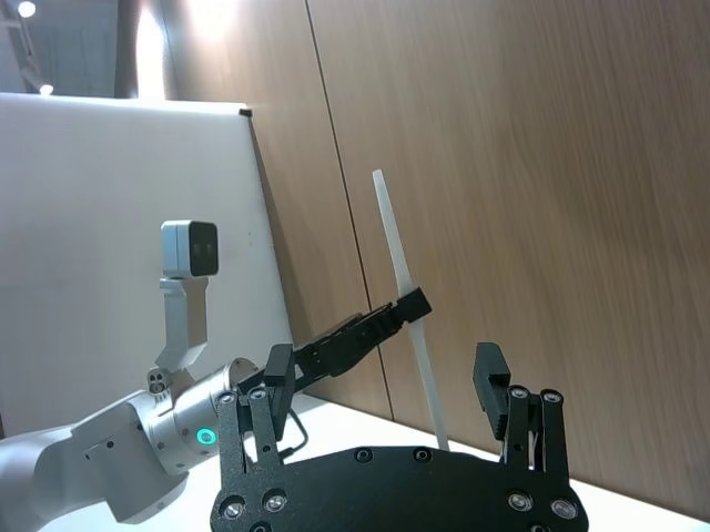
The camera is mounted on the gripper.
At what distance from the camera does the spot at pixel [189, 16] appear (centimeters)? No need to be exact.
125 cm from the camera.

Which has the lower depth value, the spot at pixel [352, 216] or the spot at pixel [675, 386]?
The spot at pixel [675, 386] is closest.

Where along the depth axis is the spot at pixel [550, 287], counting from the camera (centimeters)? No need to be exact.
About 41 cm.

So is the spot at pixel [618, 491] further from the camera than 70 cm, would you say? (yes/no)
no

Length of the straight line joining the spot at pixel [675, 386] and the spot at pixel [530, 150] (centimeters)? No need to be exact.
About 23 cm.

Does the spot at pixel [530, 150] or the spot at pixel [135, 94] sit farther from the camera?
Looks like the spot at pixel [135, 94].

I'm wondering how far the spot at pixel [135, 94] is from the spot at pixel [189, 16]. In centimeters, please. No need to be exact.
Best guess: 133 cm.

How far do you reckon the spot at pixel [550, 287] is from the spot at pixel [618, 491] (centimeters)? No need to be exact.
About 19 cm, straight-line.

